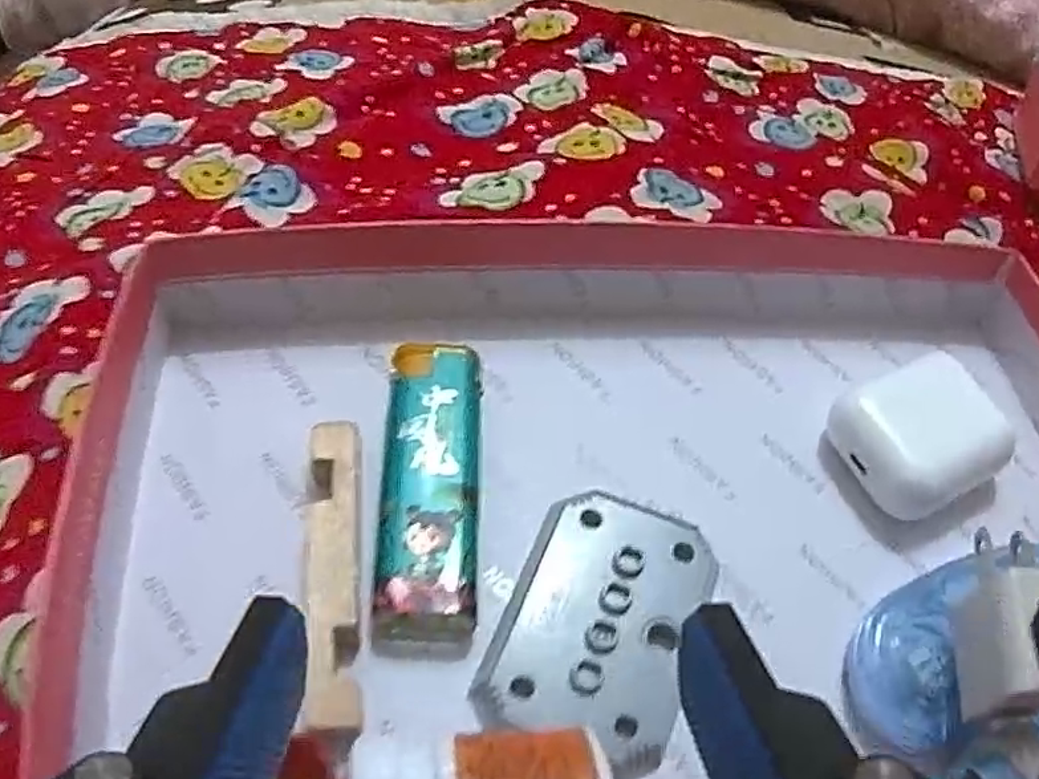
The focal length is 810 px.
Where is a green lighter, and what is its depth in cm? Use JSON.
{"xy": [431, 518], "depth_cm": 18.3}
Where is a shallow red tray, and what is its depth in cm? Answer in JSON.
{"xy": [84, 458], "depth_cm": 16.5}
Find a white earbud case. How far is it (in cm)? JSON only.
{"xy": [920, 434], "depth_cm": 19.5}
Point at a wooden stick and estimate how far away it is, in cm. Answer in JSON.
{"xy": [332, 577], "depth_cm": 17.2}
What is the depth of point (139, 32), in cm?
43.5
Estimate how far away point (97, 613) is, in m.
0.162
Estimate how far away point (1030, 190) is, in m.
0.362
